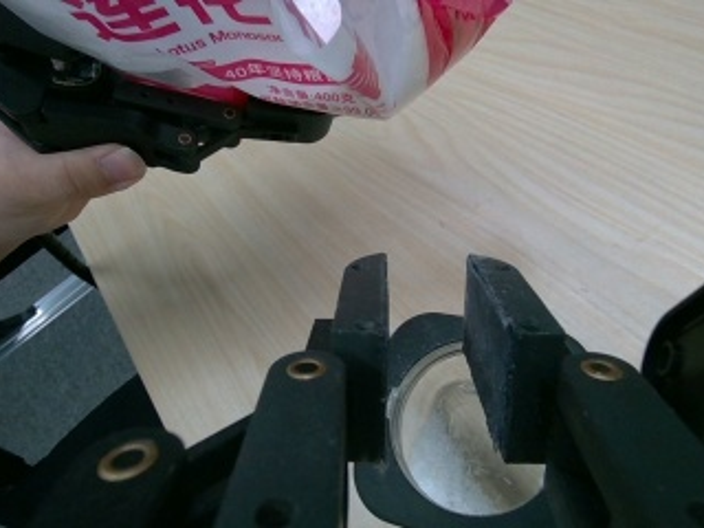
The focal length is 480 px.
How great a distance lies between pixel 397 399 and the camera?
0.567 feet

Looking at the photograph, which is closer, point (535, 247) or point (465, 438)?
point (465, 438)

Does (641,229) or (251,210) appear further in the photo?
(251,210)

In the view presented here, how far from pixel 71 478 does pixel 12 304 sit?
1.59 meters

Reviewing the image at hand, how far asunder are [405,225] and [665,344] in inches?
7.63

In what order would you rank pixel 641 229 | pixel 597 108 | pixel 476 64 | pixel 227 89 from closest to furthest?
pixel 227 89
pixel 641 229
pixel 597 108
pixel 476 64

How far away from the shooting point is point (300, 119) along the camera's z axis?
0.20m

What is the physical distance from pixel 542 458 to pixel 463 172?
0.849 feet

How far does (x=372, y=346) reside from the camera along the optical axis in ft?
0.25

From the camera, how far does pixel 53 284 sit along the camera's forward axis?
1.36 meters

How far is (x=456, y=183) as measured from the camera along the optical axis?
0.31 metres

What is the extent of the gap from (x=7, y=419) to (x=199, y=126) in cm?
129.4

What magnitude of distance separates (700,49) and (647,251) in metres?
0.16

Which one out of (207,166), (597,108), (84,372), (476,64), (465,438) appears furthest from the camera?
(84,372)

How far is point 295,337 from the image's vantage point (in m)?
0.29

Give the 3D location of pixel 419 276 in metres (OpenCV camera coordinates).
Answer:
(0.041, 0.007, 0.287)

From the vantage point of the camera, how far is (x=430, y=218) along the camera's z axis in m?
0.30

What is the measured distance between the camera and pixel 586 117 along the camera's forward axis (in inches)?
11.95

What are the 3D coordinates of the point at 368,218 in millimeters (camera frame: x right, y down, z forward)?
(12, -30, 321)

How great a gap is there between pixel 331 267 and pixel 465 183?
103 mm

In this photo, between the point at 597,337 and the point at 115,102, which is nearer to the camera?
the point at 115,102

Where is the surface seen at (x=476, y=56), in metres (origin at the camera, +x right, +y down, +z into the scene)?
(0.098, -0.163, 0.368)

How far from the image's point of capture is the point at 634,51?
0.32 metres
